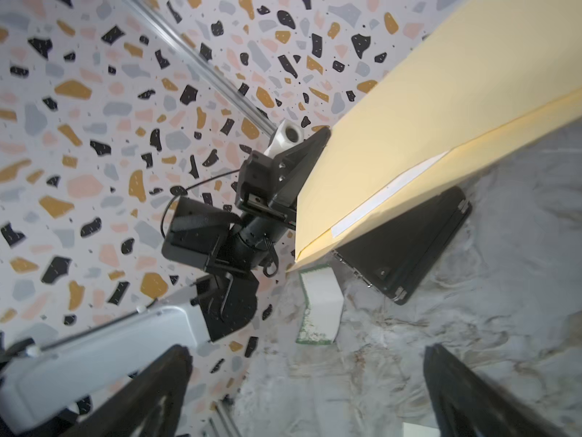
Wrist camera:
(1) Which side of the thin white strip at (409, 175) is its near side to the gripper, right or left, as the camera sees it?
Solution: left
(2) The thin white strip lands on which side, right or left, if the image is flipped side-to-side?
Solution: left
